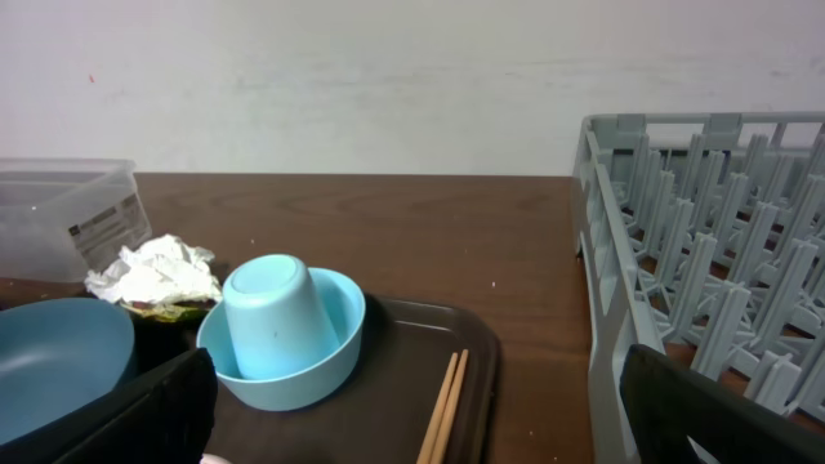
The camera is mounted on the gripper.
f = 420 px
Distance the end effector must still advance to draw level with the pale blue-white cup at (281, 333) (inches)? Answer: The gripper's remaining advance to be level with the pale blue-white cup at (281, 333) is 5.5in.
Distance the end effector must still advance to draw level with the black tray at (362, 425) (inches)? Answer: The gripper's remaining advance to be level with the black tray at (362, 425) is 4.9in.
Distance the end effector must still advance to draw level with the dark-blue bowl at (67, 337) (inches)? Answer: The gripper's remaining advance to be level with the dark-blue bowl at (67, 337) is 8.0in.
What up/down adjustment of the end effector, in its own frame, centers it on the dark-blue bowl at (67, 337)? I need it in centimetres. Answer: For the arm to point straight at the dark-blue bowl at (67, 337), its up/down shift in gripper coordinates is 15.3cm down.
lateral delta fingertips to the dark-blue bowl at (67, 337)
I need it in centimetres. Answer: The lateral shift required before the jaws line up with the dark-blue bowl at (67, 337) is 28.5cm left.
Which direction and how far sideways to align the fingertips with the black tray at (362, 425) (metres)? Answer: The off-center distance of the black tray at (362, 425) from the gripper centerline is 0.031m left.
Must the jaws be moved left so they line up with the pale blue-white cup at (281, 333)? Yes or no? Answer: yes
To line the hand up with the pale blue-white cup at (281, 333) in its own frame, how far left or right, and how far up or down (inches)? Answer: In gripper coordinates, pointing the fingers straight at the pale blue-white cup at (281, 333) calls for a shift of 3.2in left and 3.8in down.
